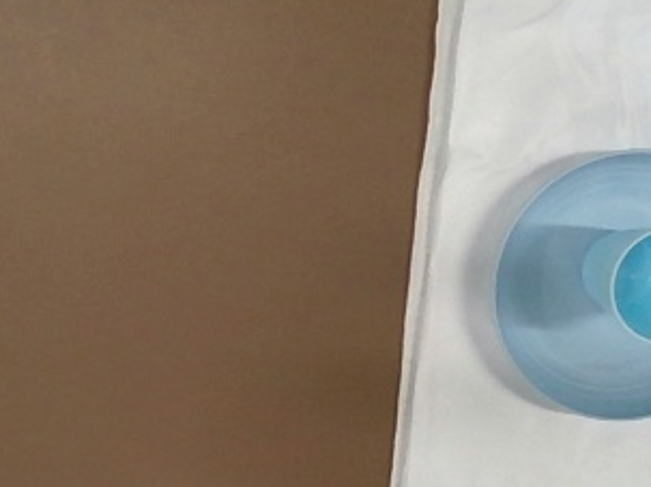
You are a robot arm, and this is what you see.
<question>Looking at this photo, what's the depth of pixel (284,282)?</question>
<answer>0.622 m</answer>
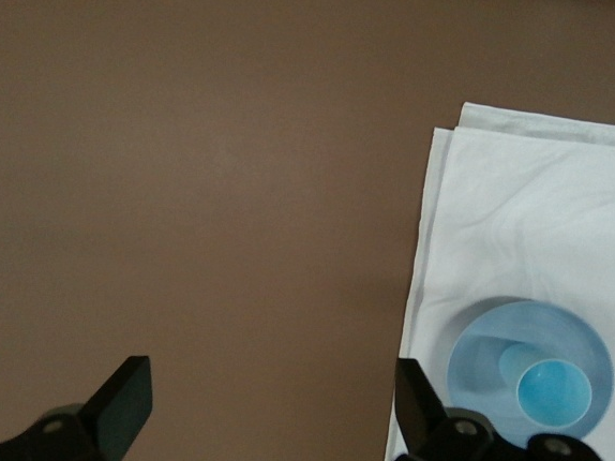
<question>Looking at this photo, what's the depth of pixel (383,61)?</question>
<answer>0.526 m</answer>
